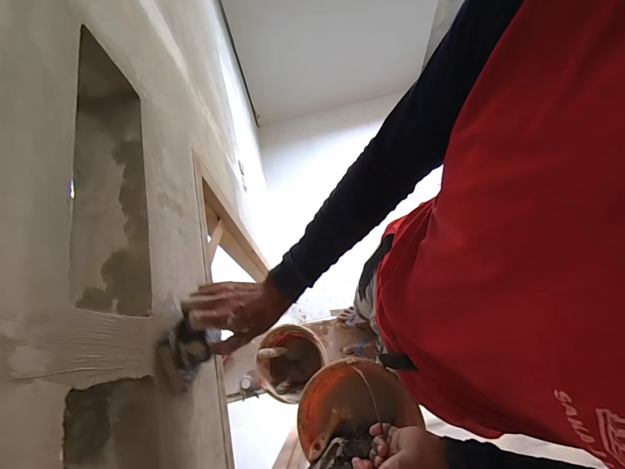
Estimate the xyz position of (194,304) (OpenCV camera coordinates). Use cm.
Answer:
(-16.0, 9.5, 43.6)

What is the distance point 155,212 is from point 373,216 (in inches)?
12.78

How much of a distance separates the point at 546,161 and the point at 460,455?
35.3 centimetres

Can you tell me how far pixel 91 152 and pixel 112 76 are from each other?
11.7 centimetres

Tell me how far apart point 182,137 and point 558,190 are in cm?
67.3

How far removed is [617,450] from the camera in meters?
0.205

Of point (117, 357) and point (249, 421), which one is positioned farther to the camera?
point (249, 421)

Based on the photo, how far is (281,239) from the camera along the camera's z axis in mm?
2973

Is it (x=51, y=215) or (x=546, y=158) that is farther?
(x=51, y=215)

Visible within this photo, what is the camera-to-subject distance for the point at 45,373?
0.240 metres

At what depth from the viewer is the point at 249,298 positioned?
0.465 m

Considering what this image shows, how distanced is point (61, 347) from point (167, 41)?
0.743 m

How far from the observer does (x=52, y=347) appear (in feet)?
0.826

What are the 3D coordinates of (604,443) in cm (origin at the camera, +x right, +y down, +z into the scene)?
(19.1, 13.7, 21.2)

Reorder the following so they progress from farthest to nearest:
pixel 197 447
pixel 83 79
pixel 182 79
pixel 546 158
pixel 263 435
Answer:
1. pixel 263 435
2. pixel 182 79
3. pixel 83 79
4. pixel 197 447
5. pixel 546 158

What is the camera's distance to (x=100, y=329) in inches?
12.10

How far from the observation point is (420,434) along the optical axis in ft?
1.368

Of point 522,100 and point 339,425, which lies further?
point 339,425

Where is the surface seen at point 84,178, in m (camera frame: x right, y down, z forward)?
(-0.339, -0.083, 0.479)

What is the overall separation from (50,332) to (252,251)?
1.028m

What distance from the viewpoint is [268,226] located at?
2881 mm

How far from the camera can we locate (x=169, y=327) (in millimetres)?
428

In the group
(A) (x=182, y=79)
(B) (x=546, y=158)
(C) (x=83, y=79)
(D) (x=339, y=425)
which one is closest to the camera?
(B) (x=546, y=158)
